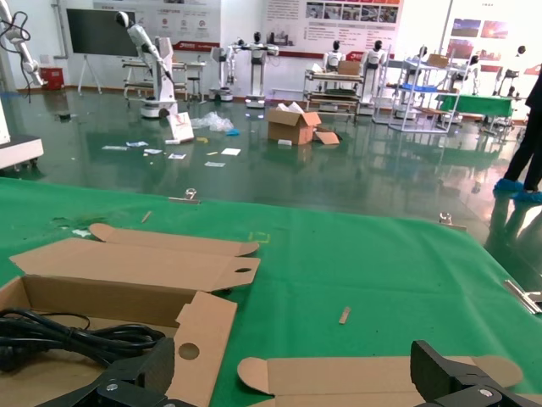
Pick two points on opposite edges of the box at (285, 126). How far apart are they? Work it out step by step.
Actual size ≈ 55.4 cm
Edges: (269, 126), (313, 128)
Size in the image = √((313 - 269)² + (128 - 126)²) = 44 px
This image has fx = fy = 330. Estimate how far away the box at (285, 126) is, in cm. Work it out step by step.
Depth = focal length × actual size / size in the image = 330 × 55.4 / 44 = 415.5 cm
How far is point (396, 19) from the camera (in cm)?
515.8
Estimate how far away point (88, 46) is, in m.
5.49
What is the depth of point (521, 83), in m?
5.05
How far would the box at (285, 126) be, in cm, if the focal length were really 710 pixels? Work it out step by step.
Depth = focal length × actual size / size in the image = 710 × 55.4 / 44 = 894.0 cm
